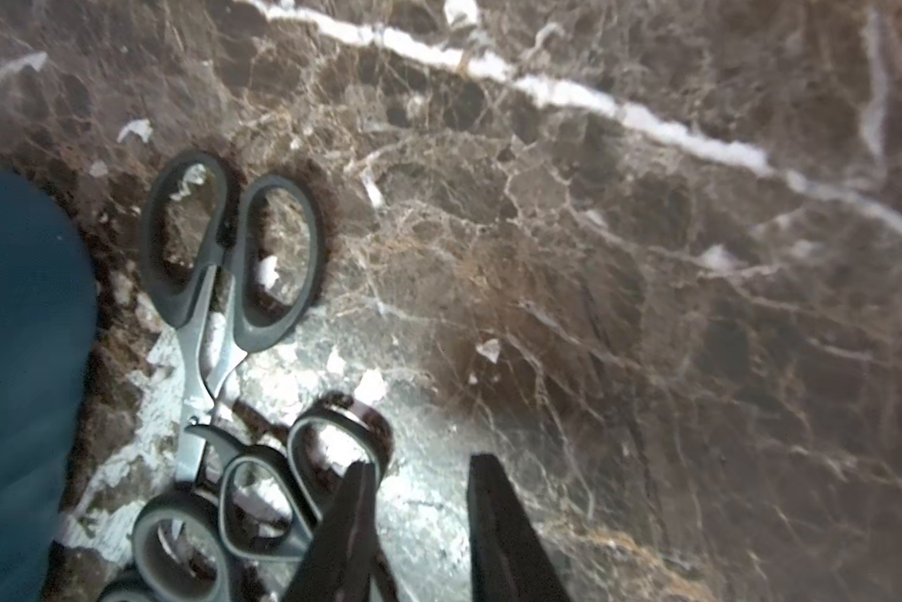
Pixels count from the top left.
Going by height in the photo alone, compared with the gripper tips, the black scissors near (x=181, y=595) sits lower.
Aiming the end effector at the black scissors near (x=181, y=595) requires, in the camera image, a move down.
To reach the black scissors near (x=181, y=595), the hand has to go left.
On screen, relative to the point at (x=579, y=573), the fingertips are higher.
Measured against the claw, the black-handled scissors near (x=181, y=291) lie left.
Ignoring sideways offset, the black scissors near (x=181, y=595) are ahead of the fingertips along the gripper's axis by 0.4 inches.
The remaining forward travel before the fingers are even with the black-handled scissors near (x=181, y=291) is 1.9 inches.
